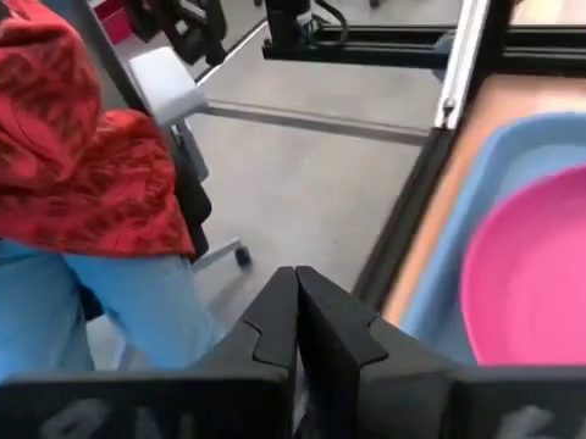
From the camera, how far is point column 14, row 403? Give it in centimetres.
3.1 cm.
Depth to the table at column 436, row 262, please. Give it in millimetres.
250 mm.
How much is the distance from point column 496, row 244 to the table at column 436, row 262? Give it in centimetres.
3.5 cm.
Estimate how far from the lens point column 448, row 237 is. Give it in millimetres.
261 mm.
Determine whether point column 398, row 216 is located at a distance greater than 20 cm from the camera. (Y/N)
Y.
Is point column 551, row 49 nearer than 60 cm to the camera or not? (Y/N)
Y.
